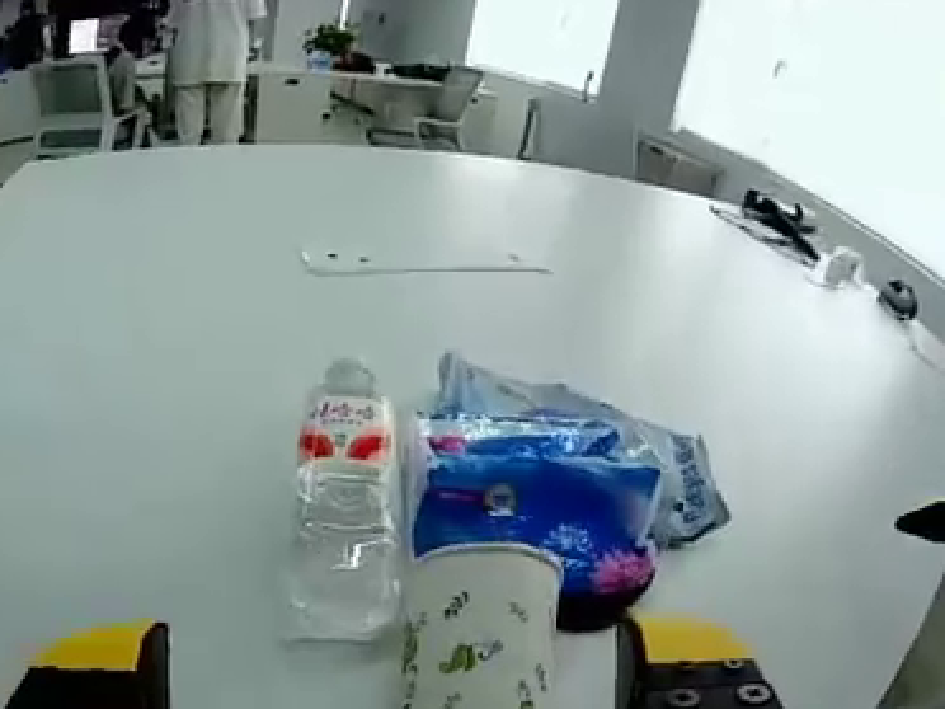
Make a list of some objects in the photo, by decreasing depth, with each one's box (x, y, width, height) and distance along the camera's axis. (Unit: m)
1. green potted plant: [302, 23, 54, 43], 3.127 m
2. gray mesh chair: [366, 66, 117, 86], 3.047 m
3. gray mesh chair: [30, 56, 112, 102], 1.887 m
4. blue wipes package: [434, 353, 295, 193], 0.314 m
5. blue wipes package: [412, 455, 251, 175], 0.260 m
6. clear plastic bottle: [287, 358, 112, 282], 0.237 m

